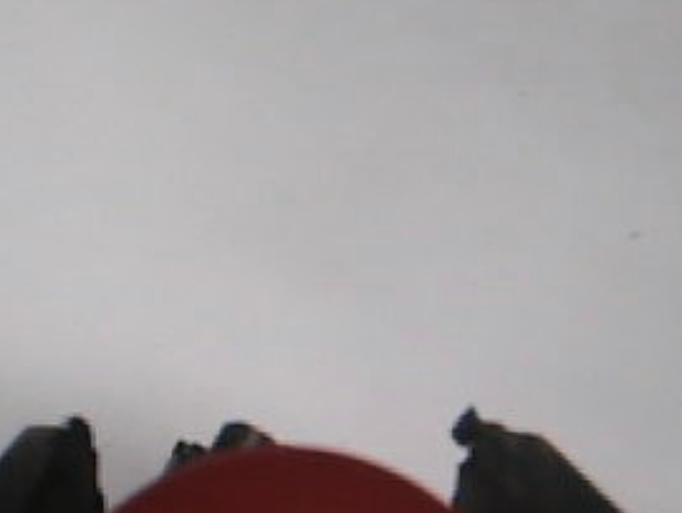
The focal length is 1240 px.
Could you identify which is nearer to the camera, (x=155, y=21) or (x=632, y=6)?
(x=155, y=21)

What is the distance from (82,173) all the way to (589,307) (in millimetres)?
105

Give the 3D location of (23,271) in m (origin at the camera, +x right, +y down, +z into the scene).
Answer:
(-0.060, 0.003, 0.233)

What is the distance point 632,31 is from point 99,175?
4.63 inches

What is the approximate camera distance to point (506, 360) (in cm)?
24.7

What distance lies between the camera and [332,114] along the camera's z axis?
0.252 m

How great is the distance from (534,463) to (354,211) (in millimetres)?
136

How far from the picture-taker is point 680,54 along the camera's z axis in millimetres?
269

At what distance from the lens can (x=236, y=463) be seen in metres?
0.104

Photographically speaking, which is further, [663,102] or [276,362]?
[663,102]

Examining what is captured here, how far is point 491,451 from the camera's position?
122mm

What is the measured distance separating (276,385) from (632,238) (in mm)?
80

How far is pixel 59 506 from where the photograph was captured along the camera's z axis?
11.6 cm

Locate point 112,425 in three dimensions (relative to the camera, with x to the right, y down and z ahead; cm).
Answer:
(-4.3, 3.2, 23.0)

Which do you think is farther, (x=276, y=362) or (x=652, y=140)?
(x=652, y=140)

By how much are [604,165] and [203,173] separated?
3.29 inches

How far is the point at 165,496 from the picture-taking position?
10.1cm

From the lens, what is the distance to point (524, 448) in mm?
119

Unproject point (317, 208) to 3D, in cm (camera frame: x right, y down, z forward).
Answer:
(-0.5, -1.0, 24.7)

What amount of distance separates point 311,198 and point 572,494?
14.4 centimetres

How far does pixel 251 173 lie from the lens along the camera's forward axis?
246 millimetres
